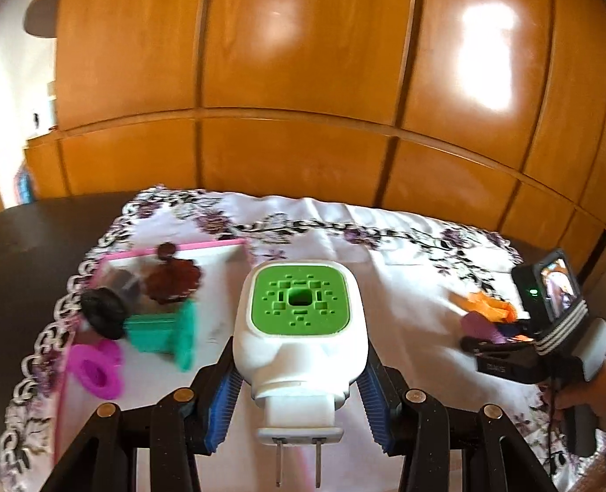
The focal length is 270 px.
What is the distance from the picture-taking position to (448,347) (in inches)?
10.50

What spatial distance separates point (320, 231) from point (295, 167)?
0.586 ft

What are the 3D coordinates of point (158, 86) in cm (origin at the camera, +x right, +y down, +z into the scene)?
(-27.4, -31.7, 40.4)

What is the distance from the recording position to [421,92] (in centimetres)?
43.6

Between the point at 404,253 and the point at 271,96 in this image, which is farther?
the point at 271,96

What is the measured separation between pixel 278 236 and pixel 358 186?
25.2cm

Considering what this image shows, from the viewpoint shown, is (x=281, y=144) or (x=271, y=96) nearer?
(x=271, y=96)

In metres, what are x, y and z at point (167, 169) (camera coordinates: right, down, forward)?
(-0.282, -0.167, 0.505)

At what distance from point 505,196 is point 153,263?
2.570 feet

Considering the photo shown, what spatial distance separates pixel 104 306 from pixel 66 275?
0.17 meters

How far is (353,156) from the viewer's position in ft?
1.70

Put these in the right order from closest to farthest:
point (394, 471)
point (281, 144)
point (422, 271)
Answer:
point (394, 471), point (422, 271), point (281, 144)

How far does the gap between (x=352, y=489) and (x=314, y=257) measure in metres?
0.28

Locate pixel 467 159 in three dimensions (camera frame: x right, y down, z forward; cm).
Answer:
(37.3, -20.7, 51.4)

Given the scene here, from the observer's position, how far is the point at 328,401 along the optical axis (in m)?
0.07

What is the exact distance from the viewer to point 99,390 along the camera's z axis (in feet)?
0.51

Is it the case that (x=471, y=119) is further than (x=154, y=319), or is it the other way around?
(x=471, y=119)

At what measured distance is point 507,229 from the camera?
61.8cm

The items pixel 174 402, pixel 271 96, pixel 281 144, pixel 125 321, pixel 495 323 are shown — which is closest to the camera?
pixel 174 402

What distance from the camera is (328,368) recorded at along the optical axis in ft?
0.26

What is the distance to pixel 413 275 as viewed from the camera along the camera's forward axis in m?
0.37

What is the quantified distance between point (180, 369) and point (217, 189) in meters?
0.43

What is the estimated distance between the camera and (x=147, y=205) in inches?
16.86
